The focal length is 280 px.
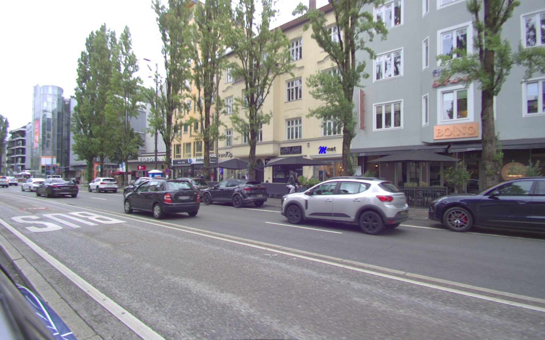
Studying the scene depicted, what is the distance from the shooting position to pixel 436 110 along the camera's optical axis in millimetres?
18432

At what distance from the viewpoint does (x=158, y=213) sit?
10.0 meters

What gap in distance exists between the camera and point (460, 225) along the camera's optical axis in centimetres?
838

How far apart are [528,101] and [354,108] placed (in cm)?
1056

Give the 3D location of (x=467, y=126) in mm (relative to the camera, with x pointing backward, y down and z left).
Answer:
(-17243, -2511, -12164)

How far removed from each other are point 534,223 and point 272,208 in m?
10.3

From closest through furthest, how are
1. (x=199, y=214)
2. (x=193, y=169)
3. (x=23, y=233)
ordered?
(x=23, y=233), (x=199, y=214), (x=193, y=169)

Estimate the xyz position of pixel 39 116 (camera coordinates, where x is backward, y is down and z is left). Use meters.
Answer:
(-70.82, -12.77, 57.34)

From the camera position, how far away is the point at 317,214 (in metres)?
8.80

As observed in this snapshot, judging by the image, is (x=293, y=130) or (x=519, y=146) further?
(x=293, y=130)

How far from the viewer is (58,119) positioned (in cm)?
6979

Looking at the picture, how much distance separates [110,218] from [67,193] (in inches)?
541

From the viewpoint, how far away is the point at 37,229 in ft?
24.3

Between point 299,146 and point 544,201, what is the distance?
65.3 ft

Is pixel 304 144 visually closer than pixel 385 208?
No

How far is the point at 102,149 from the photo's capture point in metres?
42.1

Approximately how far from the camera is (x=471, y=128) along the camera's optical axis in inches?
676

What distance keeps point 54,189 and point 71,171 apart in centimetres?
6267

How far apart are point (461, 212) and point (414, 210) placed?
8.36 ft

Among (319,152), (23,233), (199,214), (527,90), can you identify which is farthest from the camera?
(319,152)

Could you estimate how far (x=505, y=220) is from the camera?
777cm

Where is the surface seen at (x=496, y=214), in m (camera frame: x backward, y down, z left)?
(-7.84, 1.21, -6.31)
